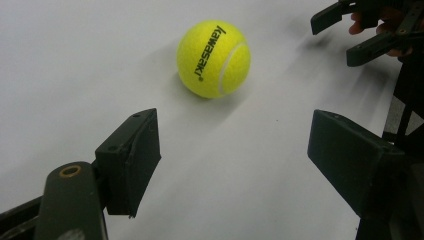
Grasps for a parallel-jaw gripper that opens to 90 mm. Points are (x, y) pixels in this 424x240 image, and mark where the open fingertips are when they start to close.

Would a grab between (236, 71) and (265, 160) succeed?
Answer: No

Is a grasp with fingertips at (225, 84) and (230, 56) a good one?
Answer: No

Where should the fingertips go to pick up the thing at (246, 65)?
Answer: [[168, 55], [251, 71]]

